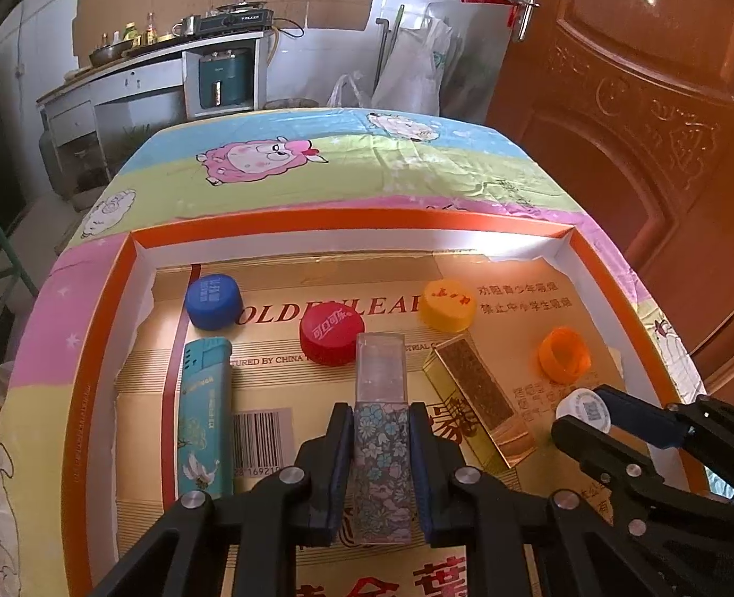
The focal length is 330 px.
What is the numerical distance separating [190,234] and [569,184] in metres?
0.722

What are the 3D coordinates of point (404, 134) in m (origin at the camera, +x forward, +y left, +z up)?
(0.362, -0.044, 0.201)

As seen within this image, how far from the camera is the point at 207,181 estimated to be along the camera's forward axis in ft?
0.828

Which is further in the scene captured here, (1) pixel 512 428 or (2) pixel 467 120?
(2) pixel 467 120

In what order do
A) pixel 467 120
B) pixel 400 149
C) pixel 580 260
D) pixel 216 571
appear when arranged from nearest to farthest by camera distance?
1. pixel 216 571
2. pixel 580 260
3. pixel 400 149
4. pixel 467 120

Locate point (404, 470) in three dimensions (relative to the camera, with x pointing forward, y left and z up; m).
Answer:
(0.097, -0.012, -0.057)

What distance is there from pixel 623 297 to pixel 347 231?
0.597ft

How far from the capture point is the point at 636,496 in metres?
0.066

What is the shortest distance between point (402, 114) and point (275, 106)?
4.621 ft

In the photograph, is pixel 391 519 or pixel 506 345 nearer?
pixel 391 519

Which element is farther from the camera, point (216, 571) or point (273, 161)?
point (273, 161)

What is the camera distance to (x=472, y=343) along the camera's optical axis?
0.159m

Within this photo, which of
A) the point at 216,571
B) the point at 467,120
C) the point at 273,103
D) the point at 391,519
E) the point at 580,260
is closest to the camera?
the point at 216,571

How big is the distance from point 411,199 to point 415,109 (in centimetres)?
112.2

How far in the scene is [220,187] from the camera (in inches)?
9.66

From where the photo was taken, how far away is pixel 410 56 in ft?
3.388

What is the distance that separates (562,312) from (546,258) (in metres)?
0.052

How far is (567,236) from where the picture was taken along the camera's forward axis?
209 mm

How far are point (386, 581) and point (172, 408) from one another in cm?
11.3

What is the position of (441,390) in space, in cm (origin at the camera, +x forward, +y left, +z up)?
(13.5, -3.2, -4.0)

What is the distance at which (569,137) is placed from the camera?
0.557 m

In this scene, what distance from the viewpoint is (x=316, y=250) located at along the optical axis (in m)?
0.189

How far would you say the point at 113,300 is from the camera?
129 millimetres
